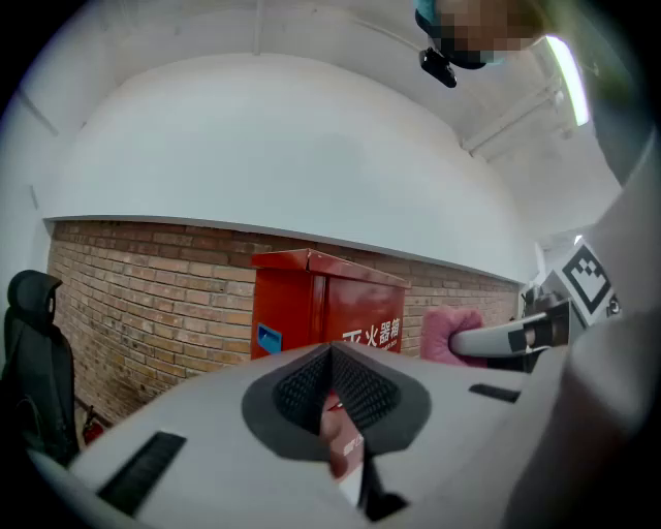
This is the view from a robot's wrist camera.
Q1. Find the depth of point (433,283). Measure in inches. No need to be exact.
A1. 35 inches.

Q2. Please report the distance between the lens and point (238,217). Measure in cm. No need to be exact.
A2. 49 centimeters.

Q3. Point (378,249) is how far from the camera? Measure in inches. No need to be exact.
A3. 26 inches.

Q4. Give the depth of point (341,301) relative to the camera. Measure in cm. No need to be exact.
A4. 21 centimeters.

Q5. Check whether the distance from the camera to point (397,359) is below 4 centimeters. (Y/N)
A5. N.

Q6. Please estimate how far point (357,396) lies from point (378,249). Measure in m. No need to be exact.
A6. 0.64 meters.

